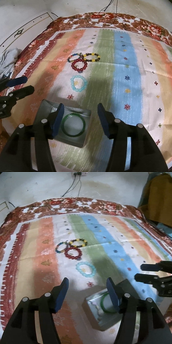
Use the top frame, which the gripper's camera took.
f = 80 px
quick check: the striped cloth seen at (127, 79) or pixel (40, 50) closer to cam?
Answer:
The striped cloth seen at (127, 79)
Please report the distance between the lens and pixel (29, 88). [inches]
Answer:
4.9 in
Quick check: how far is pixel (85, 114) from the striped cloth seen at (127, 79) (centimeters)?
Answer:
19.9 cm
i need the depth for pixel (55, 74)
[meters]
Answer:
0.338 m
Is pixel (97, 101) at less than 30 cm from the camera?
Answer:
Yes
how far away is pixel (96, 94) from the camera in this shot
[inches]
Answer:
10.6 in
